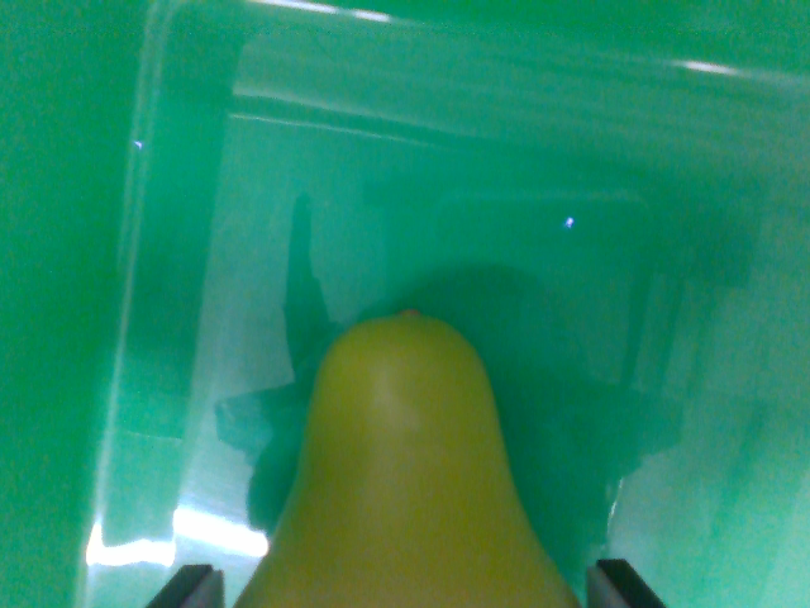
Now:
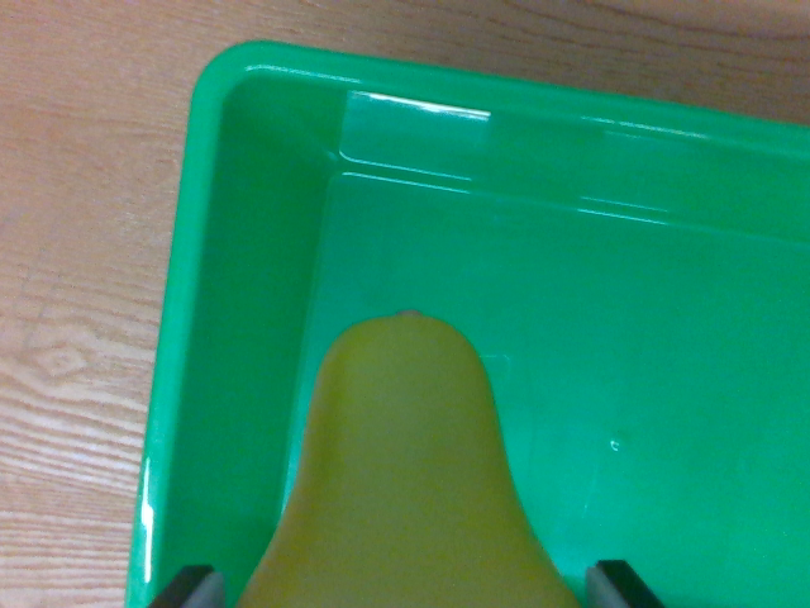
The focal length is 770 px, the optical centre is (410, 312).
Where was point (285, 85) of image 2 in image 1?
out of view
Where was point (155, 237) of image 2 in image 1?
out of view
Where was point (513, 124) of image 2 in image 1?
out of view
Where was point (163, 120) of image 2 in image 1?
out of view
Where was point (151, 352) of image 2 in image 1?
out of view
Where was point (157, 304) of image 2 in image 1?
out of view
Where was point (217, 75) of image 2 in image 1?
out of view
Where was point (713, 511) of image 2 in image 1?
out of view
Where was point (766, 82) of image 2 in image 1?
out of view
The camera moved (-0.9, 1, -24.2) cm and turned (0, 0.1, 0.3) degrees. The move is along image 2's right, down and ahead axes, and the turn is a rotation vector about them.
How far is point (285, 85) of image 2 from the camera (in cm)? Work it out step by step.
Match in image 1: out of view, so can't triangulate
Depth by eye ~ 26.8 cm
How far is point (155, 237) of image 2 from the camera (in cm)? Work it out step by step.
Match in image 1: out of view, so can't triangulate
Depth by eye ~ 40.5 cm
